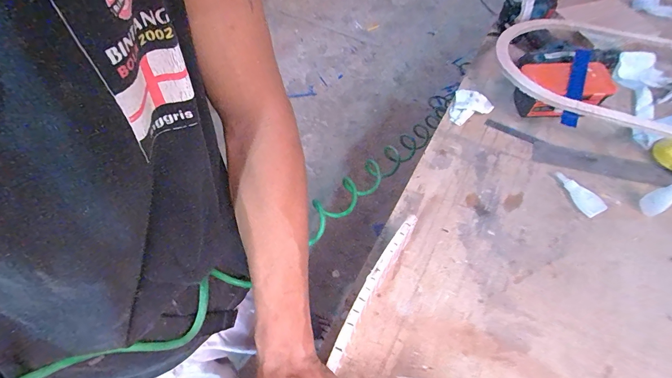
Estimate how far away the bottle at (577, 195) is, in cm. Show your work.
Edges: (554, 173), (601, 212)
Physical size ≈ 9.9 cm
Size in the image = √((601 − 554)² + (212 − 173)²) = 61 px
Focal length ≈ 320 px
Depth = focal length × physical size ÷ size in the image = 320 × 9.9 ÷ 61 = 51.9 cm
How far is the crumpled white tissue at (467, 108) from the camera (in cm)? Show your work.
Edges: (449, 107), (494, 107)
Physical size ≈ 8.8 cm
Size in the image = 494 − 449 = 45 px
Depth = focal length × physical size ÷ size in the image = 320 × 8.8 ÷ 45 = 62.6 cm
